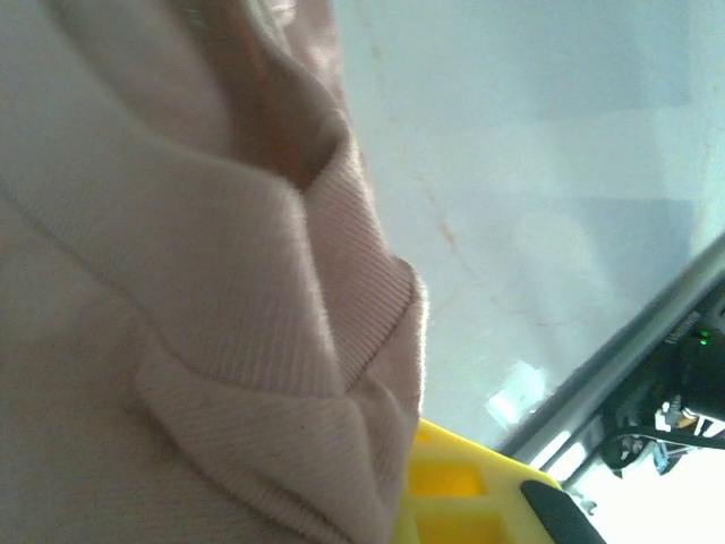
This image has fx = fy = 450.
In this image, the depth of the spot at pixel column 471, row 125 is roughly 17.9 cm.
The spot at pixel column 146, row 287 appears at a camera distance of 8.8 cm.
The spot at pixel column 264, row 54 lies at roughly 10.0 cm from the camera.
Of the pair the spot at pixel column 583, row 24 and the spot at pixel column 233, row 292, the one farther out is the spot at pixel column 583, row 24.
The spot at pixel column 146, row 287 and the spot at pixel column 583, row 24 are 22.3 cm apart.
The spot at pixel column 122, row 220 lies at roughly 8.9 cm from the camera.
